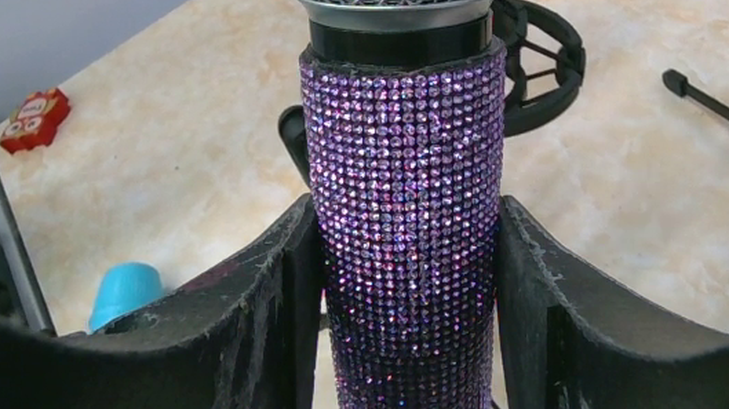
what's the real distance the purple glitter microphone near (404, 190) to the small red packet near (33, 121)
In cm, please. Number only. 62.4
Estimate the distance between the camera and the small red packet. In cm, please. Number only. 59.2
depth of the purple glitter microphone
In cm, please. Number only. 10.7
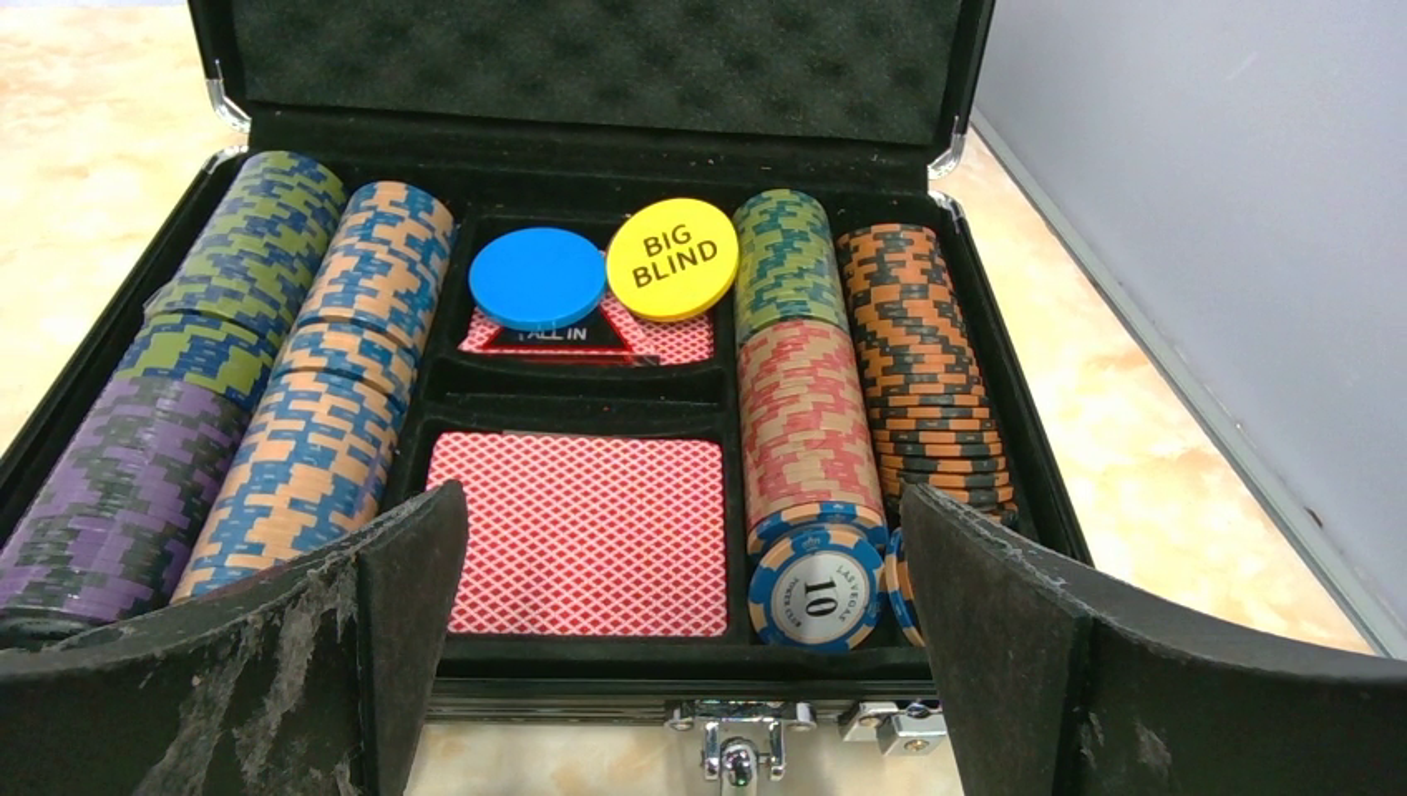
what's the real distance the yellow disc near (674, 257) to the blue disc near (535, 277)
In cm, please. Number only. 5.2
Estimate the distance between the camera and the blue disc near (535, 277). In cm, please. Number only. 26.4
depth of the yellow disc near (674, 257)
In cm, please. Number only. 26.4
